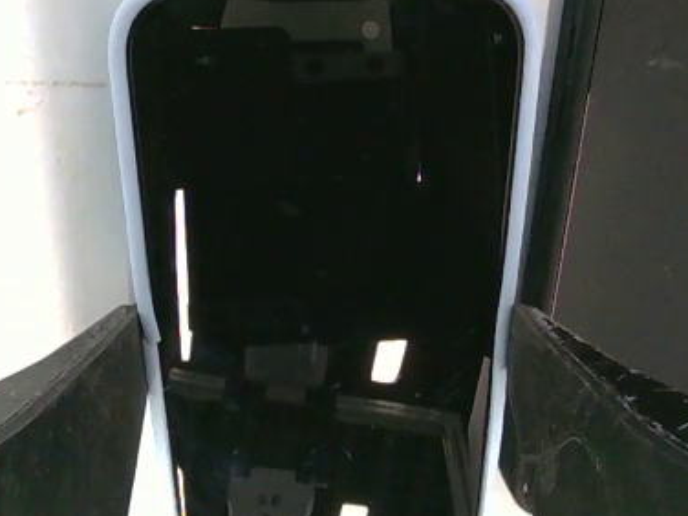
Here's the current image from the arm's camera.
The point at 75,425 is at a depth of 0.10 m.
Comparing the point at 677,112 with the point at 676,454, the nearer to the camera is the point at 676,454.
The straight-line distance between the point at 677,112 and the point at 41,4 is 0.12 m.
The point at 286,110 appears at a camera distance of 0.13 m.
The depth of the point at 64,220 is 0.14 m.
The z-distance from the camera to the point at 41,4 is 0.13 m.
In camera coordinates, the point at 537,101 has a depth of 0.13 m.
